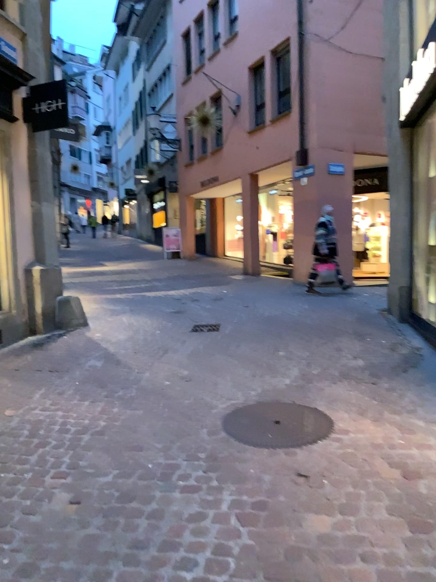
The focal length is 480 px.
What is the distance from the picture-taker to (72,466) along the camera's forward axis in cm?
266

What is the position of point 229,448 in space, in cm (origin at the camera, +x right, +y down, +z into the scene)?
(7, 94, 279)

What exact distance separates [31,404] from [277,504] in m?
2.17

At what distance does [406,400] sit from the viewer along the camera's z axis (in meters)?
3.34

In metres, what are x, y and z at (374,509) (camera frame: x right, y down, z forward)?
(0.69, 0.98, 2.10)

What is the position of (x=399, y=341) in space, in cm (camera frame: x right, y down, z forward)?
(186, 57, 493)

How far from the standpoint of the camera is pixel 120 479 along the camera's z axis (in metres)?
2.49

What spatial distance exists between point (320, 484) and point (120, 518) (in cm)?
95

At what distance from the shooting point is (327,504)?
2.16 metres

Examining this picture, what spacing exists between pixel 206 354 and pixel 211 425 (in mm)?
1535

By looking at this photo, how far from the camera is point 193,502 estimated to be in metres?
2.26

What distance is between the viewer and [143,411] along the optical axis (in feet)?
11.1

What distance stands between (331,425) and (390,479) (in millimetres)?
689

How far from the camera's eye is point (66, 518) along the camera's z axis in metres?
2.19

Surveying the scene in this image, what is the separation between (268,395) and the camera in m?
3.59

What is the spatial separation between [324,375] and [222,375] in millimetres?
846

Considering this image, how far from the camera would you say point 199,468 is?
8.44 feet
